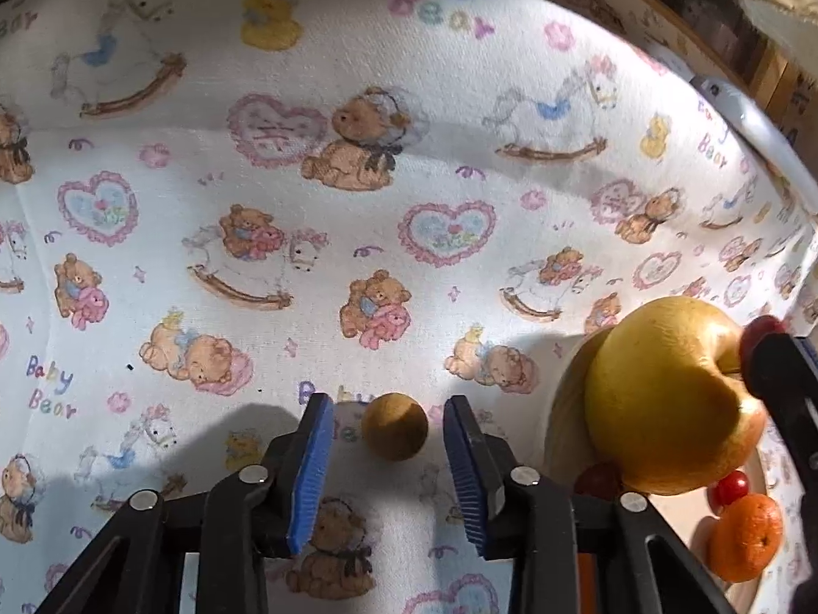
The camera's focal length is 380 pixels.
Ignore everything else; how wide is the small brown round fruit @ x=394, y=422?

Around 0.9 inches across.

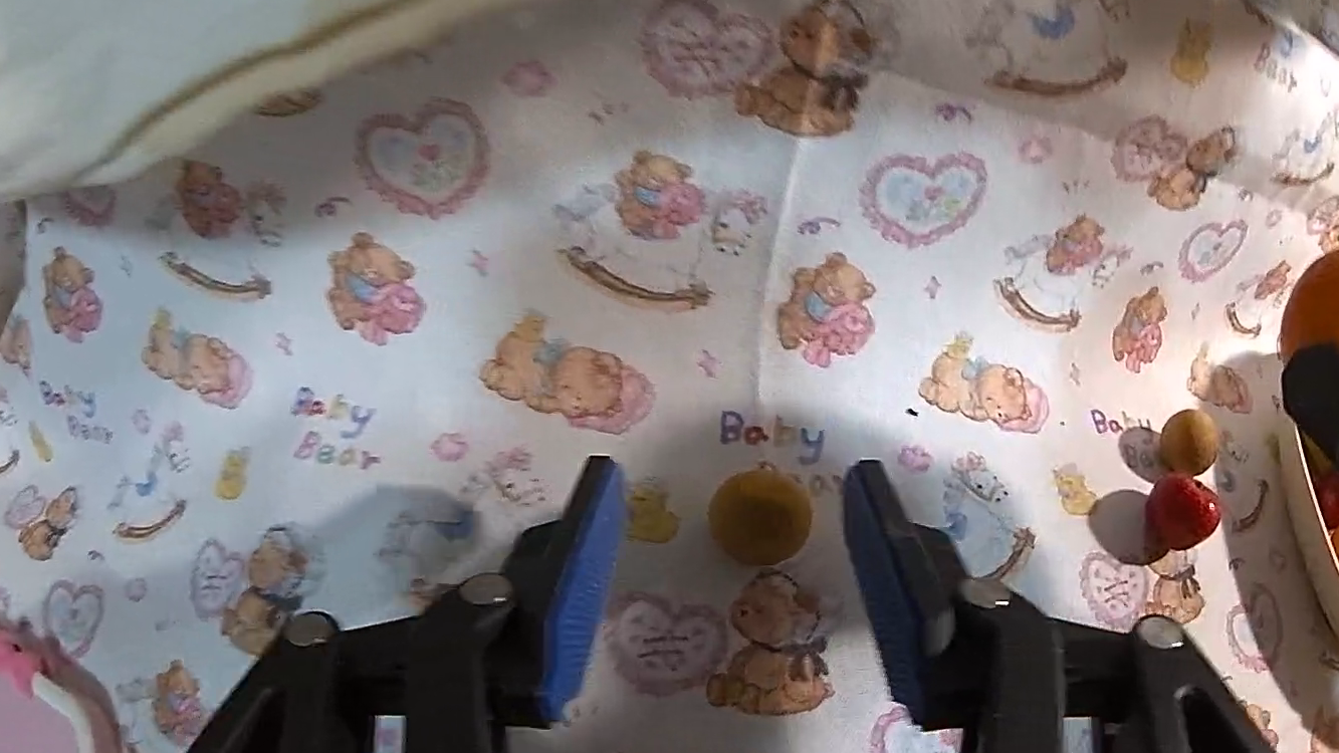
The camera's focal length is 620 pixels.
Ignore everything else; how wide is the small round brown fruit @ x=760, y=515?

Around 0.9 inches across.

